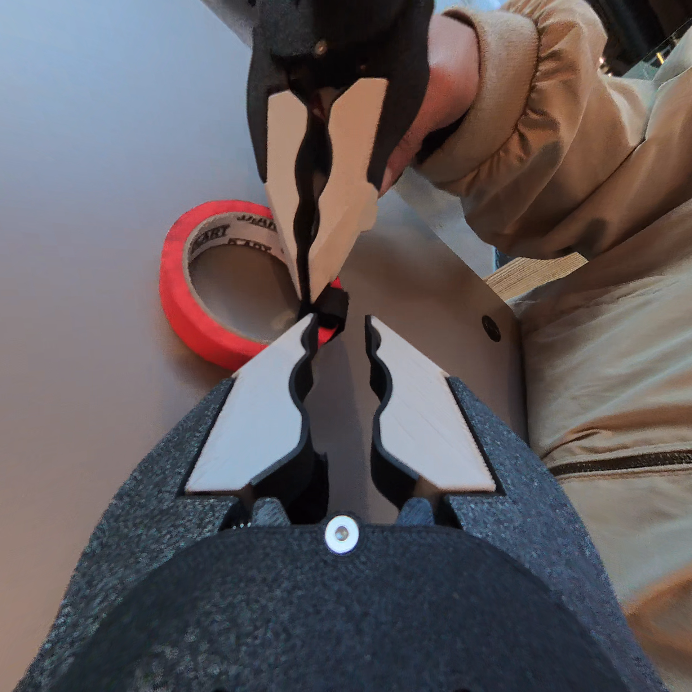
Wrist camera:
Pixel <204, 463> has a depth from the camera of 6.8cm.
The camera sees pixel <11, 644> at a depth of 8.7cm.
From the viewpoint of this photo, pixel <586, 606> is 4.6cm away.
